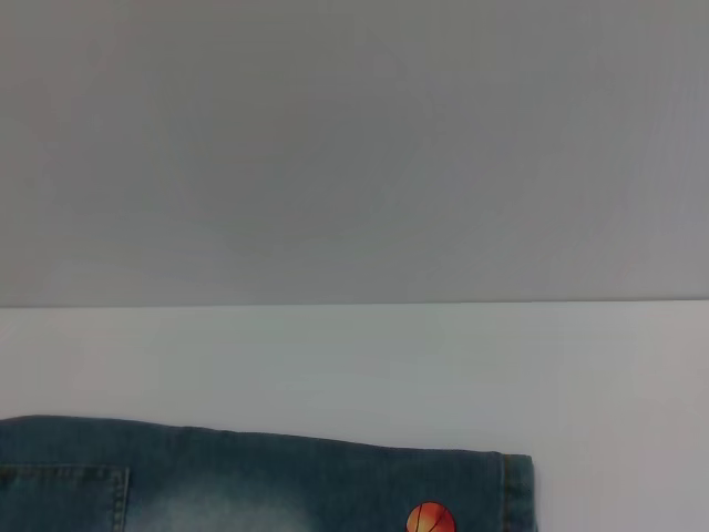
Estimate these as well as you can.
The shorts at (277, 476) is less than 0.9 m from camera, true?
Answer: Yes.
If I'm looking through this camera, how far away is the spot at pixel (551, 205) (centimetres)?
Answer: Approximately 45.3 cm.
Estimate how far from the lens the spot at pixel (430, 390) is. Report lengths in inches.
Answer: Approximately 18.5 in.
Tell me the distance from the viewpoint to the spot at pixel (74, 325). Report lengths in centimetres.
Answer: Approximately 61.1 cm.
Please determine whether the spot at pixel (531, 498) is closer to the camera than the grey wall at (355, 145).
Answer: Yes.
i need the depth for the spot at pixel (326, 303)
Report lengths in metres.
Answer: Approximately 0.560 m.
